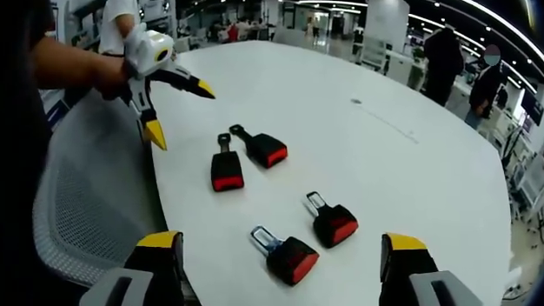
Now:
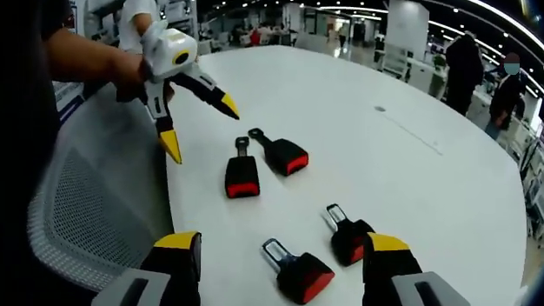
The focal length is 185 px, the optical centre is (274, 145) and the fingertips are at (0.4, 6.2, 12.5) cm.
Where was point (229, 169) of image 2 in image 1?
[214, 164]
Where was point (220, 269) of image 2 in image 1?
[210, 256]
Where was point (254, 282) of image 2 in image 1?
[245, 267]
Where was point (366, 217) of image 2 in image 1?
[343, 202]
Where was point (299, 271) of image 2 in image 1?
[286, 254]
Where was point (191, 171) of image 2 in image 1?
[178, 167]
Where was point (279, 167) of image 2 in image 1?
[260, 160]
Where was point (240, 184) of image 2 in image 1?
[225, 178]
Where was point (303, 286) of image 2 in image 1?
[292, 268]
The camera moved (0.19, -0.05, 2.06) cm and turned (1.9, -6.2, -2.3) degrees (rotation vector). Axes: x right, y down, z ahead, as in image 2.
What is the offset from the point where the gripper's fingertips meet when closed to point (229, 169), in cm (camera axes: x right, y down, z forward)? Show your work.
Same point in image 1: (214, 164)
Lens distortion: small
Corrected for the turn = (214, 164) rotated by (-1.9, 6.2, 2.3) degrees = (234, 168)
Parallax in x = 234 − 229 = 5 px, too small to triangulate
Estimated depth ≈ 27.8 cm
Right of the camera = (x − centre x) × depth ÷ focal length = (229 − 274) × 27.8 ÷ 185 = -6.8 cm
Down from the camera = (y − centre y) × depth ÷ focal length = (169 − 145) × 27.8 ÷ 185 = 3.6 cm
From the fingertips = (right, down, depth) − fingertips = (-6.8, 3.6, 27.8) − (0.4, 6.2, 12.5) = (-7.2, -2.6, 15.3) cm
Between the fingers? no
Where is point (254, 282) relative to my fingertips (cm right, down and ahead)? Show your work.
Same point in image 1: (245, 267)
Lens distortion: too large to triangulate
Estimated depth ≈ 17.0 cm
Right of the camera ≈ -2.4 cm
Down from the camera ≈ 15.9 cm
From the fingertips = (right, down, depth) − fingertips = (-2.4, 15.9, 17.0) − (0.4, 6.2, 12.5) = (-2.8, 9.7, 4.5) cm
Between the fingers? no
